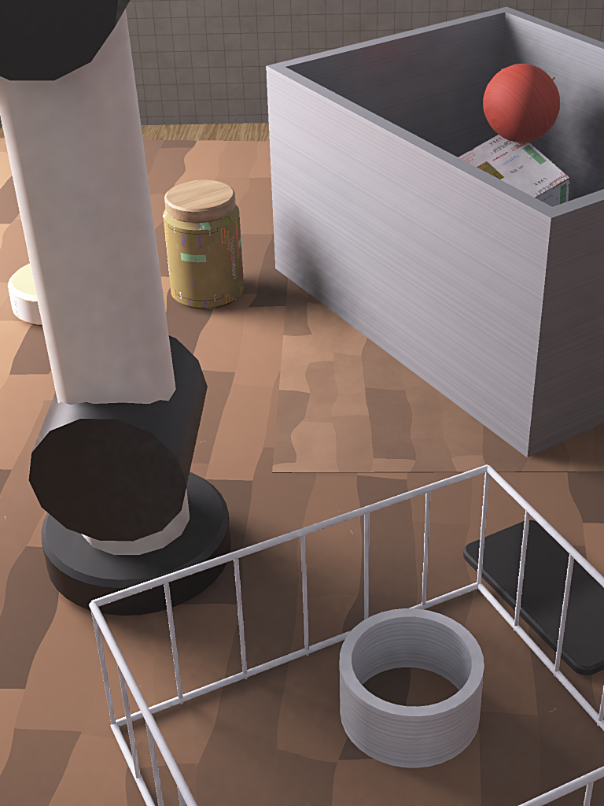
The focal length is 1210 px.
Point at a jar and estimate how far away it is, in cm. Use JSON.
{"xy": [204, 244], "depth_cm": 117.5}
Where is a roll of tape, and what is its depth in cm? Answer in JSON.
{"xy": [410, 725], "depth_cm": 73.4}
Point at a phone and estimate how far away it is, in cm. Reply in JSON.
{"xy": [546, 591], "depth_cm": 86.9}
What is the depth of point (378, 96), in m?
1.237
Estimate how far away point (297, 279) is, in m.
1.253
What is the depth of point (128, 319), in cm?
76.8
